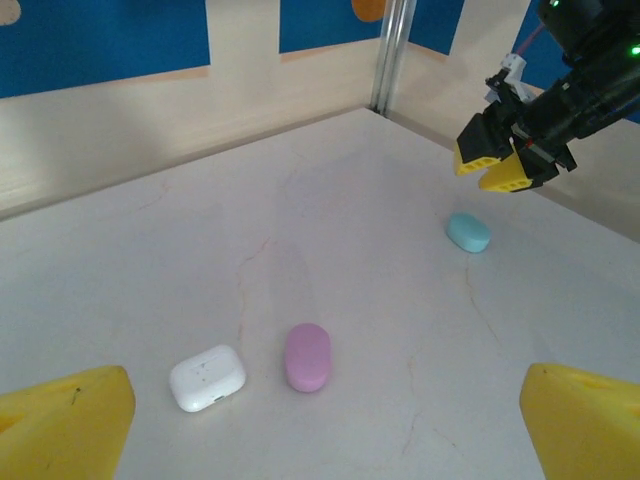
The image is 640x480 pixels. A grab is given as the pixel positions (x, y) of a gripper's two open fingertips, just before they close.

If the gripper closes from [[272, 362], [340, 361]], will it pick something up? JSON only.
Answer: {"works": true}

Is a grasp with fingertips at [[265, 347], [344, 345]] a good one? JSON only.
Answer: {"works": true}

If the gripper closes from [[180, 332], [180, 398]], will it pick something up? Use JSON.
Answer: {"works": false, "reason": "finger_hits_object"}

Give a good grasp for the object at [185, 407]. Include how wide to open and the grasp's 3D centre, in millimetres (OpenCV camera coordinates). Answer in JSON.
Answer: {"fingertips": [[194, 353], [224, 413]], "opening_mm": 65, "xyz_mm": [-95, 122, 335]}

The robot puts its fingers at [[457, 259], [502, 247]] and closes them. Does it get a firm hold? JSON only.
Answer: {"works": false, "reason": "slips"}

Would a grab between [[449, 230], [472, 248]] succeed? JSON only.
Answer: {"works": false, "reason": "too_narrow"}

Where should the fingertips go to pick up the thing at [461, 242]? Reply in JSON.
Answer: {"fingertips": [[439, 221], [483, 258]]}

